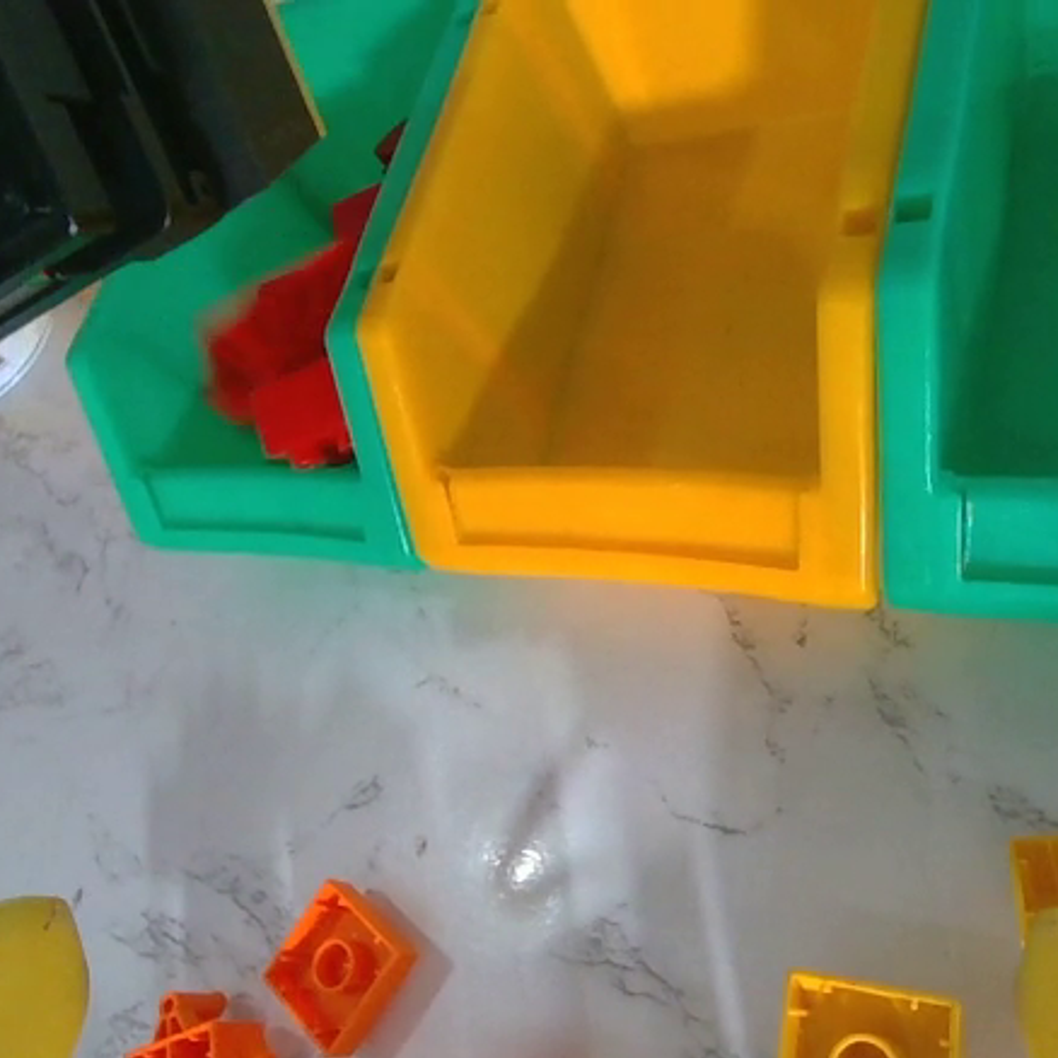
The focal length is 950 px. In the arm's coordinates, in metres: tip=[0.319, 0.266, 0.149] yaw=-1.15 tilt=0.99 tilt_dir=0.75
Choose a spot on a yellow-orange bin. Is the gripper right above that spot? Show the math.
Yellow-orange bin: pixel (619, 320)
Spot straight below the gripper: (819, 1019)
Gap right in the image ≈ -0.037 m
Gap up in the image ≈ 0.199 m
Image right, in the arm's axes = (cos(yaw), sin(yaw)) = (cos(-1.15), sin(-1.15)) = (0.408, -0.913)
Image up, in the arm's axes = (-sin(yaw), cos(yaw)) = (0.913, 0.408)
Move = gap right × image right + gap up × image up = -0.037 × (0.408, -0.913) + 0.199 × (0.913, 0.408) = (0.167, 0.115) m
Target = tip + move = (0.319, 0.266) + (0.167, 0.115) = (0.486, 0.381) m
Length of the move = √(0.167² + 0.115²) = 0.203 m
Lined up (within 0.02 m)? 0.203 ≥ 0.02, so no
